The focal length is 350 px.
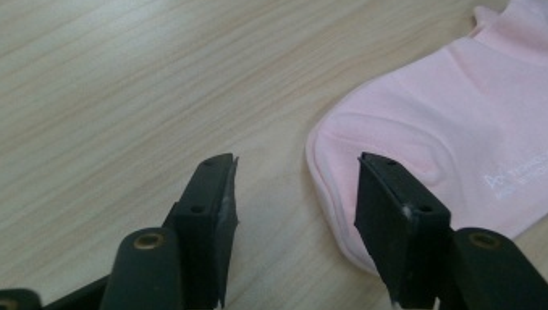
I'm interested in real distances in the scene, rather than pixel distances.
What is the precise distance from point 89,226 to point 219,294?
2.84 inches

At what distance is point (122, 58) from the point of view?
15.9 cm

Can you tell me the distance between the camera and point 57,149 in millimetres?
136

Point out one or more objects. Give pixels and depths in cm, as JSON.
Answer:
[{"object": "sock", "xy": [471, 118], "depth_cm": 15.4}]

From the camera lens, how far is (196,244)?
2.86 inches

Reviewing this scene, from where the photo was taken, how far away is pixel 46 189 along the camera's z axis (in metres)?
0.128

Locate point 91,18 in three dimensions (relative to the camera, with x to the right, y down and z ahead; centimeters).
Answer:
(-8.9, -6.7, 16.9)

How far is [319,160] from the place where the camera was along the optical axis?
0.435 feet

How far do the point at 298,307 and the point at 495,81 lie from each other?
5.27 inches

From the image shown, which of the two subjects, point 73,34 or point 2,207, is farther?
point 73,34

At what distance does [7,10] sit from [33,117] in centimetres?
6.7

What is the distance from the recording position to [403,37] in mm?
180

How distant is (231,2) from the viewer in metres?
0.181

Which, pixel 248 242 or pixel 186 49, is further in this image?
pixel 186 49

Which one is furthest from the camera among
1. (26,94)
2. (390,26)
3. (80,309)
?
(390,26)

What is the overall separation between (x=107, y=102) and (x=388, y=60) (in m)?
0.131

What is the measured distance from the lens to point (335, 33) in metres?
0.177

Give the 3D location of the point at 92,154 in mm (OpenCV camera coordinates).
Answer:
(-72, 0, 136)
